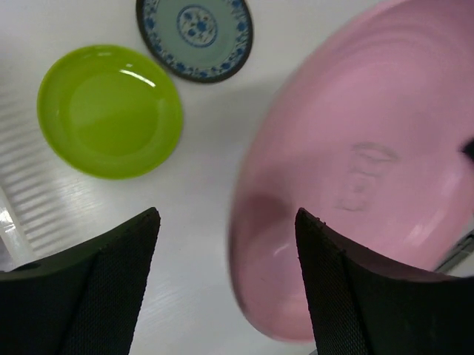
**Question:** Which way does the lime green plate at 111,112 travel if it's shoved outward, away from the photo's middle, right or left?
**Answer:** left

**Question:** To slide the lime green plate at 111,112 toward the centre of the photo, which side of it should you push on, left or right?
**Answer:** left

